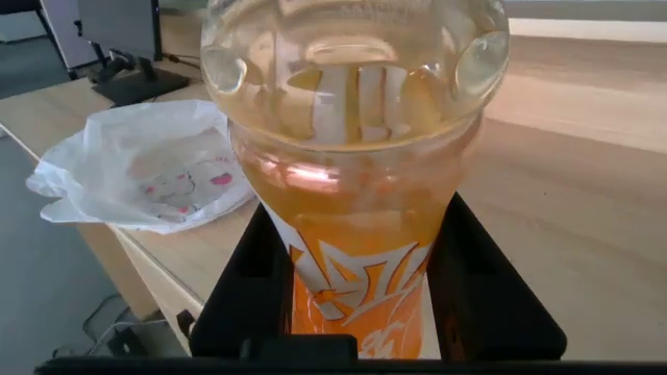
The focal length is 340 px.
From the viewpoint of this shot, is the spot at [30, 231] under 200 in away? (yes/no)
Yes.
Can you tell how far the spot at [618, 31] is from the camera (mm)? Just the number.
346
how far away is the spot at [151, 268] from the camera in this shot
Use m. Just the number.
0.37
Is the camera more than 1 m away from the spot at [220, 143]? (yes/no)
No.
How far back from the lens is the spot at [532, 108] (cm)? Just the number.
49
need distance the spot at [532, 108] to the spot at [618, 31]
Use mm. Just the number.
152
